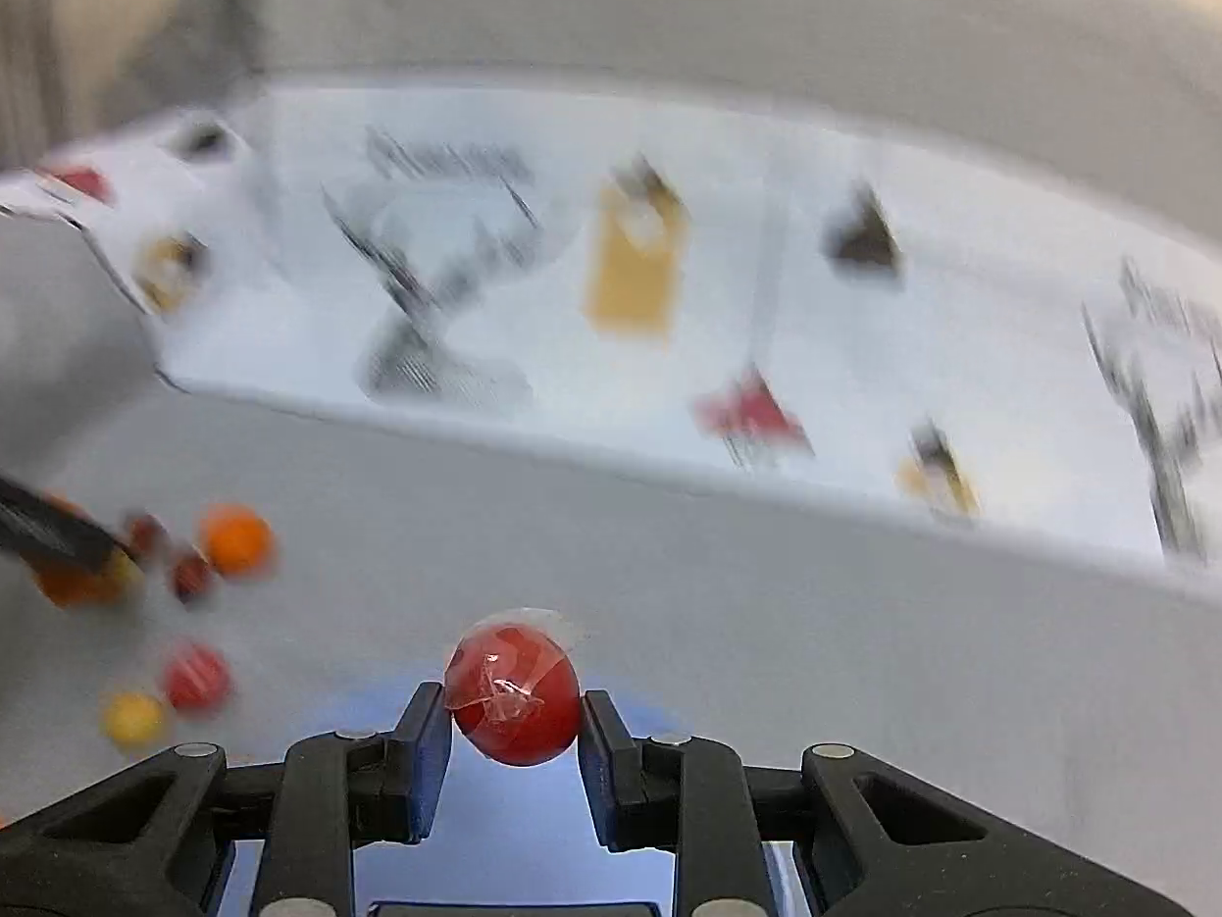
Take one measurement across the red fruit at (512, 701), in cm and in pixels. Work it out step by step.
Actual size ≈ 2.8 cm
Opposite edges: (512, 624), (512, 764)
Apparent size = 764 − 624 = 140 px
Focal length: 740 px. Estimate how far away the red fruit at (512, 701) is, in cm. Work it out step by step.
Distance = focal length × actual size / apparent size = 740 × 2.8 / 140 = 14.8 cm
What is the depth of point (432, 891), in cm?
24.7
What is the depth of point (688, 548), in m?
0.399
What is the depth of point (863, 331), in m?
0.472
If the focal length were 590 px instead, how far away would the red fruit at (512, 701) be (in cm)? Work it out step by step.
Distance = focal length × actual size / apparent size = 590 × 2.8 / 140 = 11.8 cm
